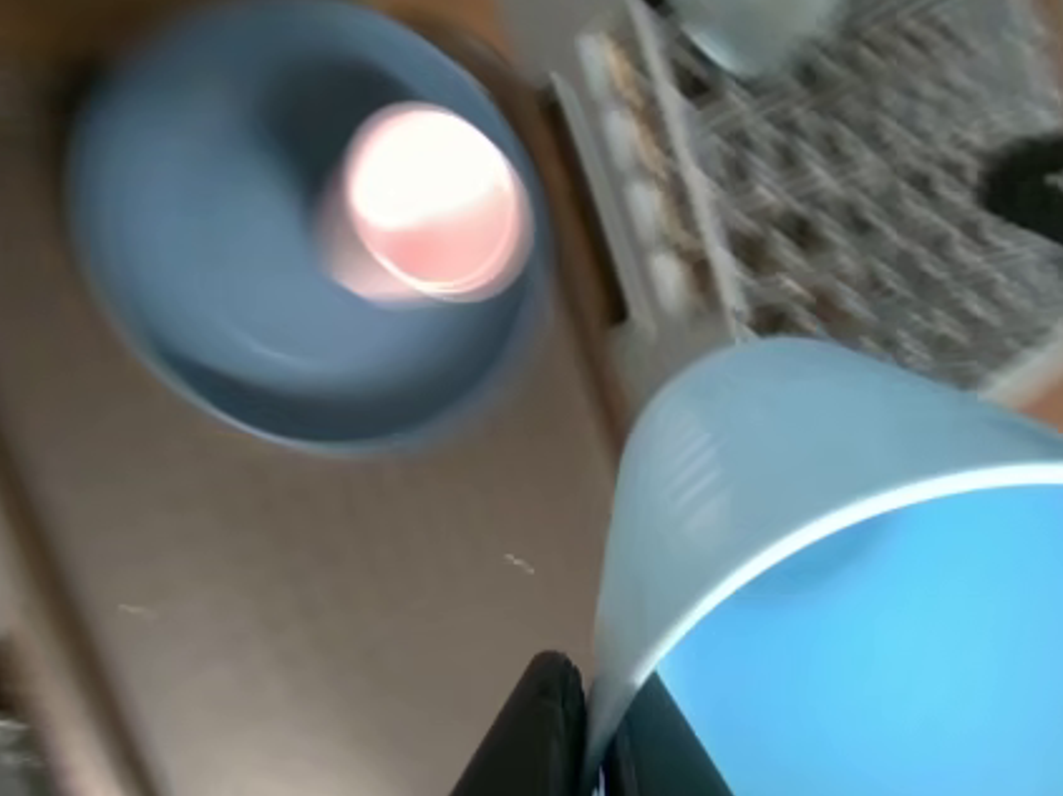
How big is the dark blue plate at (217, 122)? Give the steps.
Physical size ≈ 19.7 cm
Edges: (159, 36), (463, 407)
Size in pixels = √((463 − 159)² + (407 − 36)²) = 480 px
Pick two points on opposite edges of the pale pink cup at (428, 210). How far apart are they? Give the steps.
Physical size ≈ 8.0 cm
Edges: (428, 107), (428, 298)
Size in pixels = 298 − 107 = 191 px
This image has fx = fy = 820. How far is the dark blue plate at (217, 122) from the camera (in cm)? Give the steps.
Distance from the camera = focal length × physical size ÷ size in pixels = 820 × 19.7 ÷ 480 = 33.7 cm
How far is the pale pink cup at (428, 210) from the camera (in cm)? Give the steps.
Distance from the camera = focal length × physical size ÷ size in pixels = 820 × 8.0 ÷ 191 = 34.3 cm
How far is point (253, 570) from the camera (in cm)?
37.3
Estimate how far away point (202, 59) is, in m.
0.348
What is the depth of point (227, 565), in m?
0.367
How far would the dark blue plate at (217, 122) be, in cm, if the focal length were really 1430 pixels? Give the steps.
Distance from the camera = focal length × physical size ÷ size in pixels = 1430 × 19.7 ÷ 480 = 58.7 cm
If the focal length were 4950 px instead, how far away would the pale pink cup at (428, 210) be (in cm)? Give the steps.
Distance from the camera = focal length × physical size ÷ size in pixels = 4950 × 8.0 ÷ 191 = 207.3 cm
